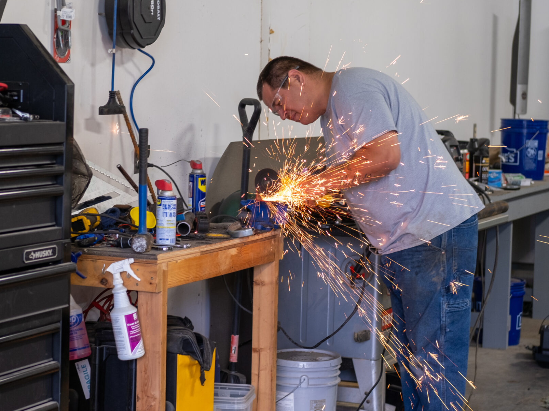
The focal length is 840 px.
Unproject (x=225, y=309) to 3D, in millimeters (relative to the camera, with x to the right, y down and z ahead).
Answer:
(-201, 431, 3485)

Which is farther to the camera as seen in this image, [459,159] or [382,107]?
[459,159]

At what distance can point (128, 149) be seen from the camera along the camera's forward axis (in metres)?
2.96

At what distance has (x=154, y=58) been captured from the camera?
3.02m

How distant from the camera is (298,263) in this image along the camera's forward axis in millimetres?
3439

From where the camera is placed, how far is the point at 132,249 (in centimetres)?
223

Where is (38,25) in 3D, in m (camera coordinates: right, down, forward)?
(-0.70, -0.53, 2.50)

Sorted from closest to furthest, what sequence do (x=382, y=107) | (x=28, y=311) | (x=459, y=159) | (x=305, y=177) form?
(x=28, y=311)
(x=382, y=107)
(x=305, y=177)
(x=459, y=159)

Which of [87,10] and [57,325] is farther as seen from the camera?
[87,10]

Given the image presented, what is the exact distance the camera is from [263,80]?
278 cm

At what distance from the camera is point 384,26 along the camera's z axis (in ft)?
15.6

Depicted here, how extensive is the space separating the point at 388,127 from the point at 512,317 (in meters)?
2.65

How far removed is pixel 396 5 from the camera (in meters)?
4.86

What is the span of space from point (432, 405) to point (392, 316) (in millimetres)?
372

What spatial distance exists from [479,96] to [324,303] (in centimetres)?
320

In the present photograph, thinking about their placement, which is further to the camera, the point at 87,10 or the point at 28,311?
the point at 87,10

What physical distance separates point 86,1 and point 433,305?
4.81 ft

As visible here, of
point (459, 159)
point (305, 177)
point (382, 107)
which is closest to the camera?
point (382, 107)

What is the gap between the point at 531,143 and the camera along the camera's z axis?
17.1 ft

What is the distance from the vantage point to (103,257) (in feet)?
7.26

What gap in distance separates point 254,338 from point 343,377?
826 millimetres

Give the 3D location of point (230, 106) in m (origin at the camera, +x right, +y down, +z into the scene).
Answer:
(-0.19, -0.41, 3.53)

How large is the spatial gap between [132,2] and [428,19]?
2905 millimetres
